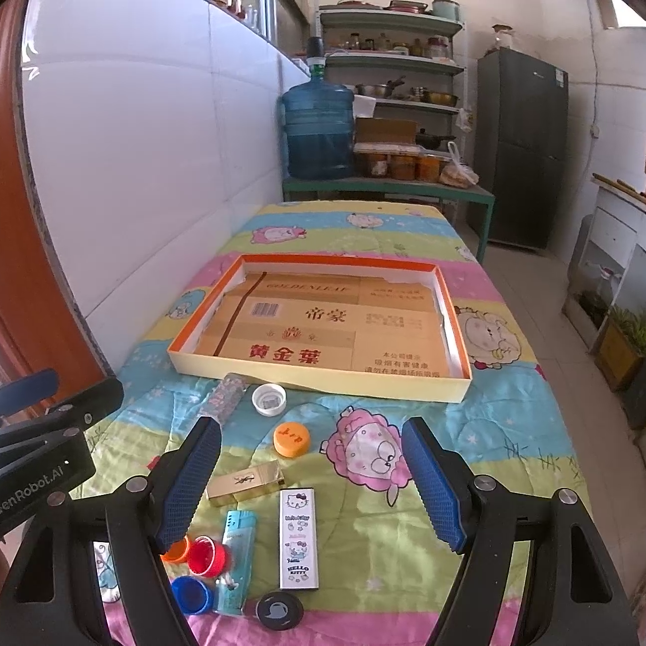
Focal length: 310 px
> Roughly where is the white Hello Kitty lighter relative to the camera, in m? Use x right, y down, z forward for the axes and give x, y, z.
(-0.010, 0.123, 0.188)
